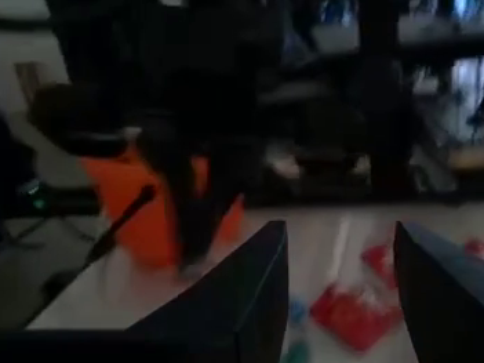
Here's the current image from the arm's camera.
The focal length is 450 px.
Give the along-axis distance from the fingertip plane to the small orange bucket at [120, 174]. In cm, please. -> 32.2 centimetres.
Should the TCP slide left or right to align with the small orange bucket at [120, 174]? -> Left.
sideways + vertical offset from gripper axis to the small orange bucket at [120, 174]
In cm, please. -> Left by 19.5 centimetres, down by 11.4 centimetres.
